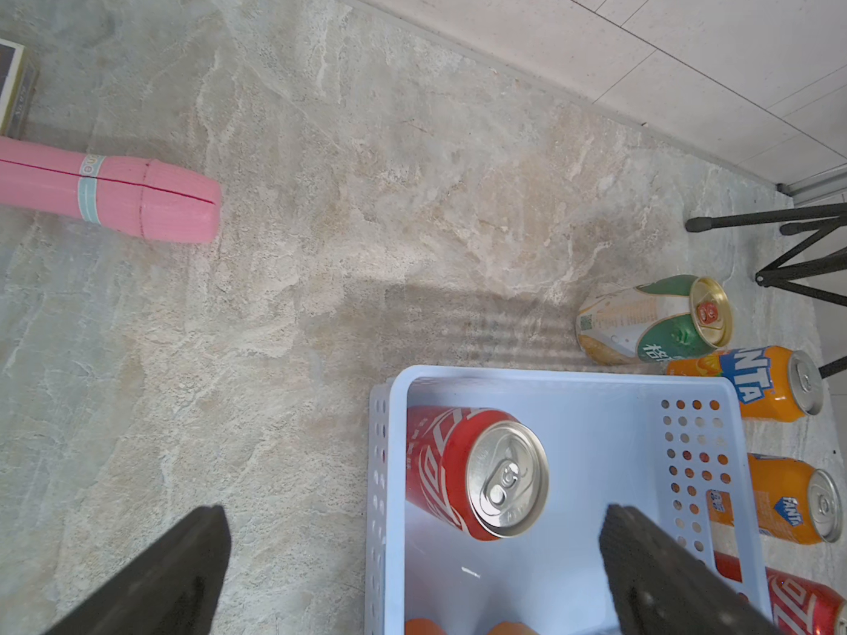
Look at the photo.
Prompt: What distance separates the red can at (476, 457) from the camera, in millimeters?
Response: 206 mm

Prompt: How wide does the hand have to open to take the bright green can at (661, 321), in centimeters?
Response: 6.0 cm

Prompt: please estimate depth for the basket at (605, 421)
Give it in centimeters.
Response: 39.2 cm

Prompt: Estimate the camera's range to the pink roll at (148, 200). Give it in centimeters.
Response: 22.7 cm

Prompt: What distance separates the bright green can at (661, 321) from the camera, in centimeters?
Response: 31.8 cm

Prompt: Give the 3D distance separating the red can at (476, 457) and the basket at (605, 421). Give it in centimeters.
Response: 24.3 cm

